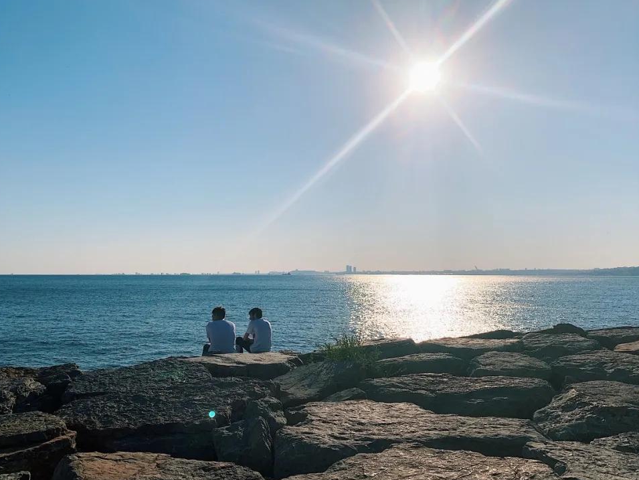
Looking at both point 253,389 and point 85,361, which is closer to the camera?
point 253,389

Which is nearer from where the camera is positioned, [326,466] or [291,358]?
[326,466]

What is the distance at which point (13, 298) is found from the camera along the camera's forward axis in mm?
72642

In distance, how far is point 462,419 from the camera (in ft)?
18.0

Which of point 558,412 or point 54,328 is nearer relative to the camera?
point 558,412

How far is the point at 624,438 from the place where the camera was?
15.3 feet

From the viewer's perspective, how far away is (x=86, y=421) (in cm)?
550

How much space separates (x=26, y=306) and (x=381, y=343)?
6030 cm

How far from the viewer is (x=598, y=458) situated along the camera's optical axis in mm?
4166

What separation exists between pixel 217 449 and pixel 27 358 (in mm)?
24244

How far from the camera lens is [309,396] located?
690 centimetres

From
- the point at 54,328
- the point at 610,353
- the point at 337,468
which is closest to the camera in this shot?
the point at 337,468

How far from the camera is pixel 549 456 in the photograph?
4.25 m

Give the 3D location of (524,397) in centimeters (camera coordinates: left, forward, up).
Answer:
(-278, 619, -215)

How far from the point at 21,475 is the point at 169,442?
60.3 inches

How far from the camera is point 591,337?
1124cm

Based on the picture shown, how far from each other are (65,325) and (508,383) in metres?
40.8

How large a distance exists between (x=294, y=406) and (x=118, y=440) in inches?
96.1

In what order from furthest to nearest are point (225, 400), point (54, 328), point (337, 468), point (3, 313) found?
point (3, 313) > point (54, 328) > point (225, 400) > point (337, 468)

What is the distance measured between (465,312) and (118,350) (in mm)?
46562

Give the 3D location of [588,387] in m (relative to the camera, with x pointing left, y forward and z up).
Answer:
(-3.75, 6.37, -2.07)

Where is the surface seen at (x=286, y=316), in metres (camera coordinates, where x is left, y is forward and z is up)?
(3.48, 47.61, -8.05)

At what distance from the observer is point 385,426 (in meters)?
5.22
